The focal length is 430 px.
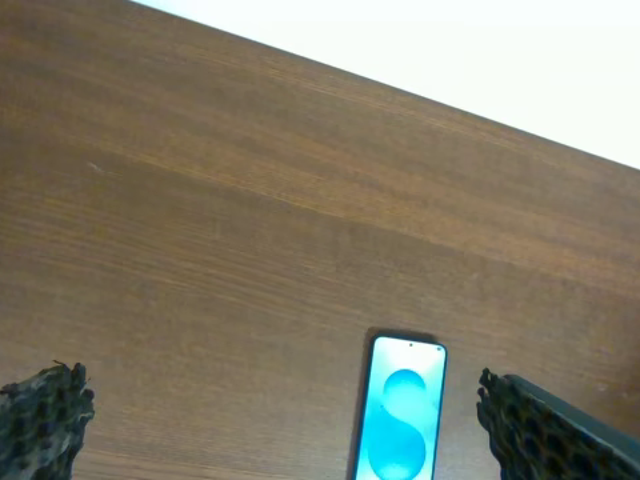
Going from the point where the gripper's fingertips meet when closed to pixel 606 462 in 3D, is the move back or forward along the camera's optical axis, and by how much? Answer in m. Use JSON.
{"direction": "back", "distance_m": 0.029}

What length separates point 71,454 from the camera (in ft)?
0.290

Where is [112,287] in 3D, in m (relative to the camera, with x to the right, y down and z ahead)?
(-0.181, 0.041, 0.367)

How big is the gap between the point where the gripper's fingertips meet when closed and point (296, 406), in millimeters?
321

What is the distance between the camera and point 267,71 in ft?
1.403

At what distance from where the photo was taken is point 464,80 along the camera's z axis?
16.84 inches

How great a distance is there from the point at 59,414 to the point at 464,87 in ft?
1.462

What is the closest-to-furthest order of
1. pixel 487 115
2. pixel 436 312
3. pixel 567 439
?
1. pixel 567 439
2. pixel 436 312
3. pixel 487 115

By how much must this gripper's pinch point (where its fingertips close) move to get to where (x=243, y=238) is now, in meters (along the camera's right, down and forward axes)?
(-0.065, -0.036, 0.306)

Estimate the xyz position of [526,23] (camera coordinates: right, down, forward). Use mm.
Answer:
(159, -167, 342)

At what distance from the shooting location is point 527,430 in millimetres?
87

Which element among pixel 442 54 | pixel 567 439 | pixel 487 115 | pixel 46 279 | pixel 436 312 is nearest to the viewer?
pixel 567 439

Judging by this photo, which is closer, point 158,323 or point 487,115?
point 158,323

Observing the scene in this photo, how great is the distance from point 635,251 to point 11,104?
2.168 feet

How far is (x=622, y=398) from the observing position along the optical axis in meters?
0.479

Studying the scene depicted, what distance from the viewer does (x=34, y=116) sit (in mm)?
368

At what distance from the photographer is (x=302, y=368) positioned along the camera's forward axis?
39.9 cm

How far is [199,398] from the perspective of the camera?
373mm

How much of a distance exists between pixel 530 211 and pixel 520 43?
18.6cm

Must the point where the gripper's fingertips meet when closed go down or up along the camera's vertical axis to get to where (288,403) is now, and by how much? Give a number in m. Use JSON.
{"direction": "down", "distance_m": 0.115}

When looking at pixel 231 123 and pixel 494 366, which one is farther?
pixel 494 366

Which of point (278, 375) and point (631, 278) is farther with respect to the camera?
point (631, 278)

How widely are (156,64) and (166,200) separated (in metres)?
0.132

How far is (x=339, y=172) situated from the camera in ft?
1.420

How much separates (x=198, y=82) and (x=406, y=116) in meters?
0.214

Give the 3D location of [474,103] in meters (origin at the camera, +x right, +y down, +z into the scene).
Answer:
(0.161, -0.143, 0.463)

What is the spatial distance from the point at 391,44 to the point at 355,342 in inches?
10.92
